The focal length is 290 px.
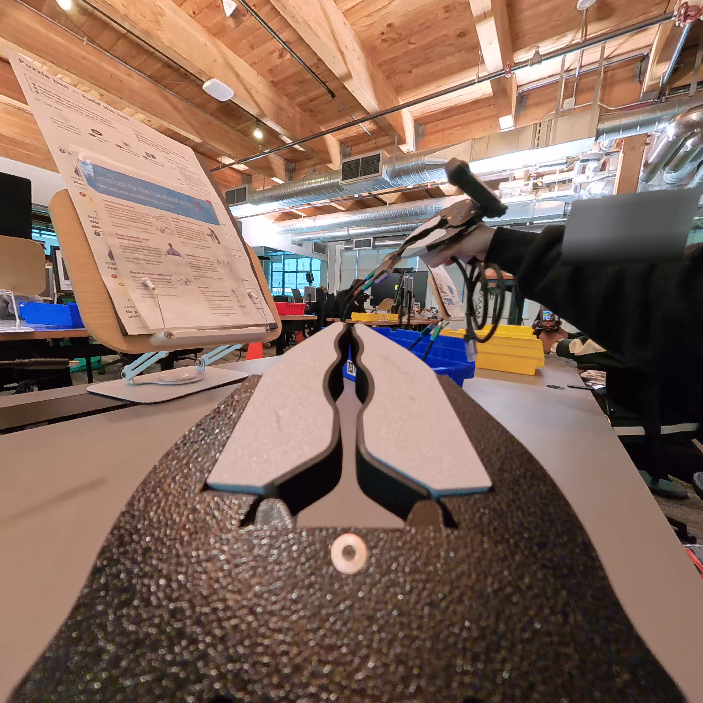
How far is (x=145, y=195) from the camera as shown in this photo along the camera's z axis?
1.569 ft

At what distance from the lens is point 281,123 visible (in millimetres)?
3729

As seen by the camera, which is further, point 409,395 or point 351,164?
point 351,164

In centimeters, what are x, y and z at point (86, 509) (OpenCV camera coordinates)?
(-19.4, 11.6, 21.6)

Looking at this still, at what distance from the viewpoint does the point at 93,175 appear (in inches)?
16.48

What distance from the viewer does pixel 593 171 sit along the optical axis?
3.72 m

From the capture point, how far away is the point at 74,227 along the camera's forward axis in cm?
37.3

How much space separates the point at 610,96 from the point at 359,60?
268.1 centimetres

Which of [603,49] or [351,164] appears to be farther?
[351,164]

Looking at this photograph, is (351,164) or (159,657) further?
(351,164)

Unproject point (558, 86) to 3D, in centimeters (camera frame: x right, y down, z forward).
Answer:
(231.2, -295.3, 329.3)

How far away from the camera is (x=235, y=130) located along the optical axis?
4.47 meters

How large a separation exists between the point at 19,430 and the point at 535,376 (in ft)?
3.18

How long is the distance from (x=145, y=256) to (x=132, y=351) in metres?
0.15

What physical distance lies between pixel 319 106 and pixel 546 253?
15.365ft

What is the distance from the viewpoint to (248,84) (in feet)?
10.79

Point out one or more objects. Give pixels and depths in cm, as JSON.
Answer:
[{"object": "yellow bin", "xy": [506, 350], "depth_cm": 83.0}, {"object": "tilted document stand", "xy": [92, 304], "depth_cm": 35.9}, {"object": "blue bin", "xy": [437, 355], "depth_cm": 67.6}, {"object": "grey table", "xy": [76, 475], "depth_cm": 25.5}]

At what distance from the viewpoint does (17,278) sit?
46.61 inches
